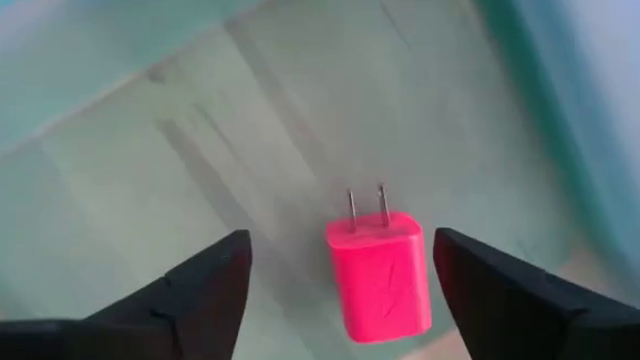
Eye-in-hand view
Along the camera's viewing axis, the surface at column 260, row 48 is 5 inches out.
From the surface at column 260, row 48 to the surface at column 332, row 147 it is 2 inches.
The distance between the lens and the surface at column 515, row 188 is 6 inches.
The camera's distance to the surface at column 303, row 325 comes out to 6 inches.
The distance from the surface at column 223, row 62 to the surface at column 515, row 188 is 5 inches.
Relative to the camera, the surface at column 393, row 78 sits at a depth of 6 inches.
